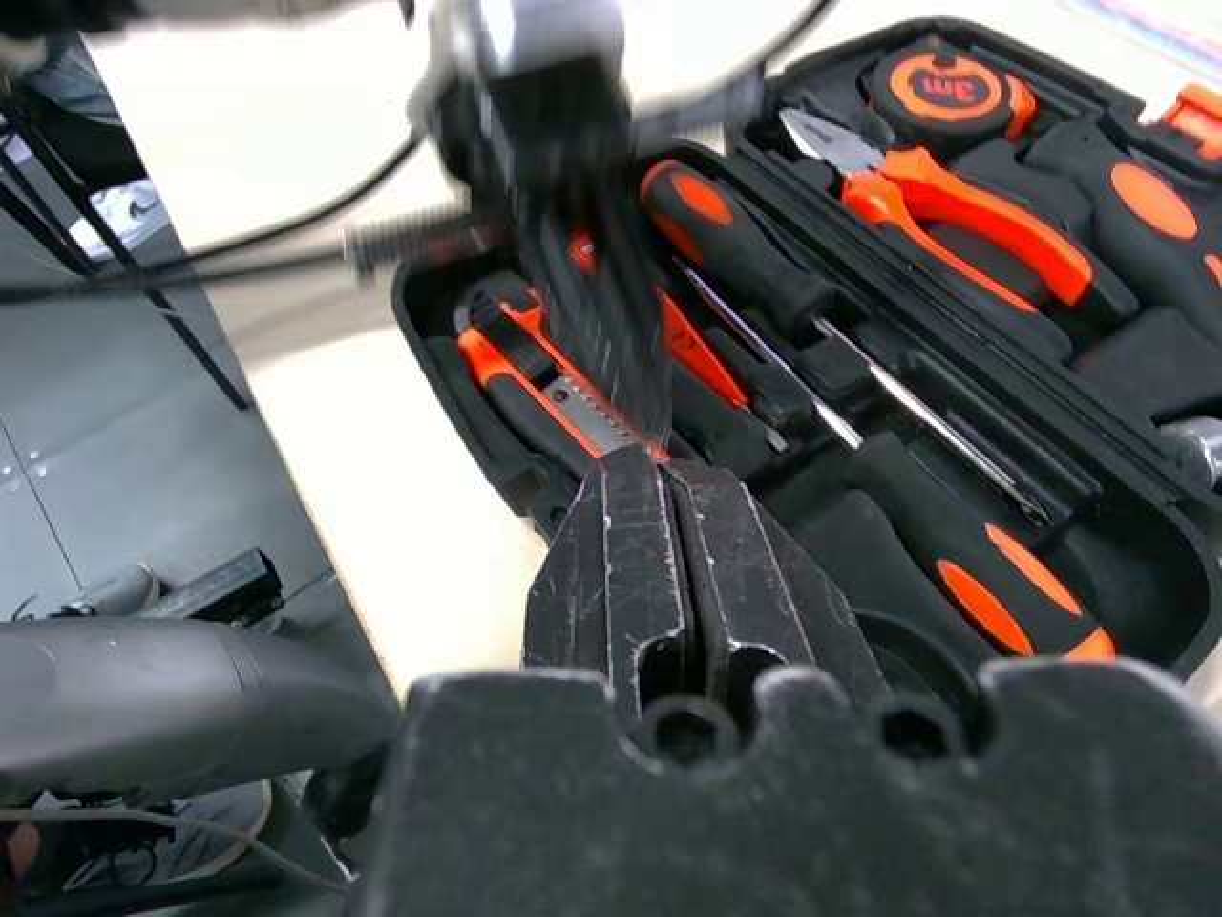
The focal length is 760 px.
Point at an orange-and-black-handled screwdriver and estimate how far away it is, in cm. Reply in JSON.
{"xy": [1152, 237], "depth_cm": 25.1}
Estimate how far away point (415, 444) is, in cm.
25.2
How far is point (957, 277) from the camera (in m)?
0.251
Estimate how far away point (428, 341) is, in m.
0.252
